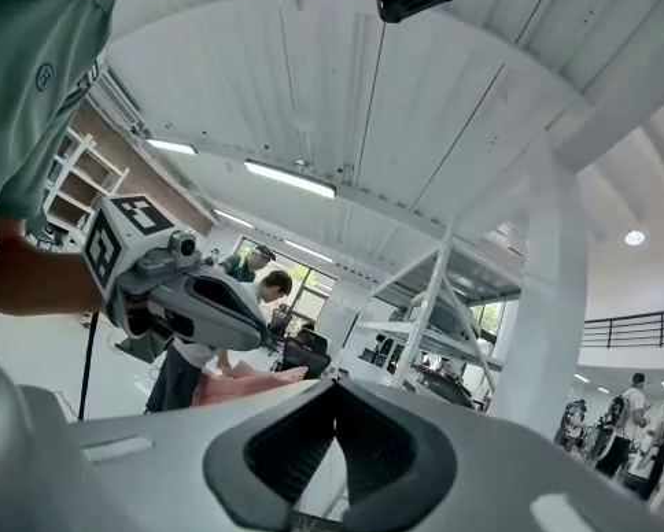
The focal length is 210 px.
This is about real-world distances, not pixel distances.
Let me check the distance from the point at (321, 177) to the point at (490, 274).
7.7 feet
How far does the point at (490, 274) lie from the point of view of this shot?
3.2 feet
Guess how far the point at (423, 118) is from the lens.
4.5 feet
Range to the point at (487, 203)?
5.0 feet
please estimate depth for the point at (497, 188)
4.7 feet
